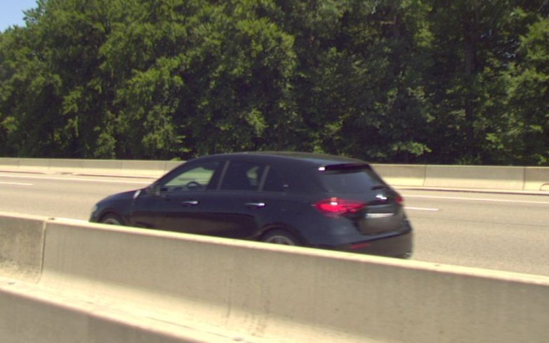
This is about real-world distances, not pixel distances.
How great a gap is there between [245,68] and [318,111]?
848cm

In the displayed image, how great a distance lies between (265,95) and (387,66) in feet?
49.1

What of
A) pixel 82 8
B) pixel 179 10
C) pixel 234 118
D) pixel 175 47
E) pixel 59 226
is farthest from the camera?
pixel 82 8

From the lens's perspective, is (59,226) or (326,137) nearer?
(59,226)

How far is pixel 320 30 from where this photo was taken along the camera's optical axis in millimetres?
54568

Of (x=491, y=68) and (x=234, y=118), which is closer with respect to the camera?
(x=234, y=118)

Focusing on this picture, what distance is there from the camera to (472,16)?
52.0m

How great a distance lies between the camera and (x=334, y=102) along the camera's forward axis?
55.8 m

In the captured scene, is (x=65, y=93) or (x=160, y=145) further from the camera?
(x=65, y=93)

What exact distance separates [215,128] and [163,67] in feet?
36.5

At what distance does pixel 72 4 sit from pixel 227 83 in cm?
2800

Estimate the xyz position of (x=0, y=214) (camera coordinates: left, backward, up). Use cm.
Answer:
(635, -1539, -97)

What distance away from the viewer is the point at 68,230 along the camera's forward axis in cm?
1224

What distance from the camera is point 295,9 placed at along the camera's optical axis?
5255 centimetres

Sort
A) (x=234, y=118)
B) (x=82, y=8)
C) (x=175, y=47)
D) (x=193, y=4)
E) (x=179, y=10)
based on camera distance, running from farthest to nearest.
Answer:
(x=82, y=8) > (x=175, y=47) > (x=179, y=10) > (x=193, y=4) > (x=234, y=118)

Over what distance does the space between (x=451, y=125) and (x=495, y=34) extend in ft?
36.6

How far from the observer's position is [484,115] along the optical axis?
179ft

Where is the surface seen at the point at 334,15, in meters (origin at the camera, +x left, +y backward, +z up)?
(-4.34, -49.68, 11.18)

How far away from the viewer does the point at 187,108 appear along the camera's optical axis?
6048 centimetres

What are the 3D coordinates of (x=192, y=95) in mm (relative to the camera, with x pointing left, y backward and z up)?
(7830, -63352, 6936)

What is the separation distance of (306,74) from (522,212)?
40891 millimetres

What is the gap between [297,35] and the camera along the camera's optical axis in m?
57.7

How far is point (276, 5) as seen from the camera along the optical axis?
182ft
